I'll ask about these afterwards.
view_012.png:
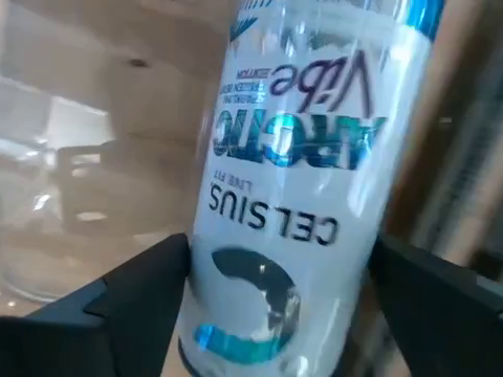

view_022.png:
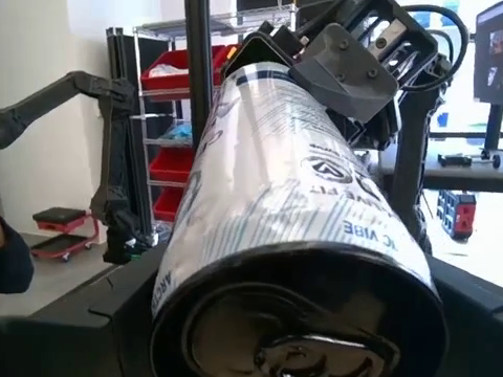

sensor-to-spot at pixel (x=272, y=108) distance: 0.114 metres.
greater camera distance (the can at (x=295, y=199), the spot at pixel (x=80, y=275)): The spot at pixel (x=80, y=275).
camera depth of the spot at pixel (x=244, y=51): 0.243 metres.
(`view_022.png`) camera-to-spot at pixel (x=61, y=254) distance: 2.894 metres.
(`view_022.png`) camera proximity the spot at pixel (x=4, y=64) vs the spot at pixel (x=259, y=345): The spot at pixel (x=259, y=345).
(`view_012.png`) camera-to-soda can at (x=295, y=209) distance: 0.079 metres.
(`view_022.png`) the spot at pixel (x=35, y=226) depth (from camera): 3.171 metres.
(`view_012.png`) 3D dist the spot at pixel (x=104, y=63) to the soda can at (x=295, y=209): 0.080 metres.
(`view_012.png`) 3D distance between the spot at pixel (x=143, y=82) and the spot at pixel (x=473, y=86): 0.126 metres.
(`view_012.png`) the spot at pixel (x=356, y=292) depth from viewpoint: 0.090 metres.
